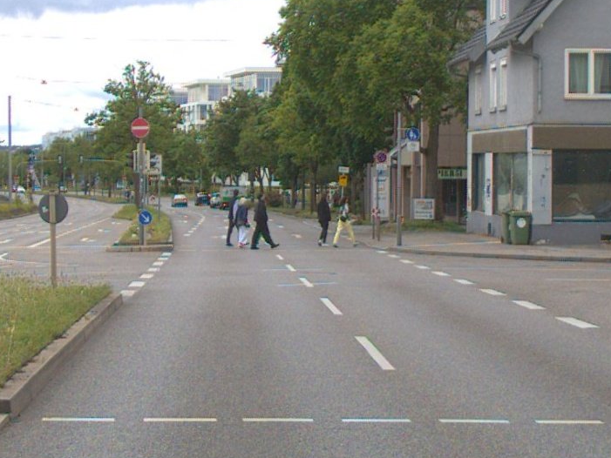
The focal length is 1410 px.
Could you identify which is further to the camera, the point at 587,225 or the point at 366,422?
the point at 587,225

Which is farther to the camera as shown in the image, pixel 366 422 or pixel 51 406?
pixel 51 406

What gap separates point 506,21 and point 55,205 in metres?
31.0

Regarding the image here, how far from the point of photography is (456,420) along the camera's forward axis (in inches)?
394

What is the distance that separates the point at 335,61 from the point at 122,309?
143 ft

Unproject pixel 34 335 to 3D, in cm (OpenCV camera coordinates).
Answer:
(-244, 92, 1264)

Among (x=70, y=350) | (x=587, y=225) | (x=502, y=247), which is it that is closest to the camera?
(x=70, y=350)

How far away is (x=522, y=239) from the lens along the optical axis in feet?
144

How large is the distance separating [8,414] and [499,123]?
4106cm

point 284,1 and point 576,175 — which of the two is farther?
point 284,1

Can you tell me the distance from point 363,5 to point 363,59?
10.5ft

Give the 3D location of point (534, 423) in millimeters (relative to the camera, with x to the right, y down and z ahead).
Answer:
(1606, 1300, 9933)

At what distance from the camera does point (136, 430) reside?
9.57m

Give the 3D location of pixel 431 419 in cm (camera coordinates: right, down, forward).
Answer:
(90, 130, 1009)

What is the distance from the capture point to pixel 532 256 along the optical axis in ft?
124

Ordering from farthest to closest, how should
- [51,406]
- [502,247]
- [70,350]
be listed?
[502,247]
[70,350]
[51,406]

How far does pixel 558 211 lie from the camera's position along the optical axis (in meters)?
44.4

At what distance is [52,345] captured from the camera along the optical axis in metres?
12.9

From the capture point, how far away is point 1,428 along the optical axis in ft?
29.9

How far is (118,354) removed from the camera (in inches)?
535

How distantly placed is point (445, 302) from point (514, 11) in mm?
27535

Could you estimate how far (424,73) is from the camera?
192 ft

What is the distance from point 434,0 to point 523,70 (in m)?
14.8
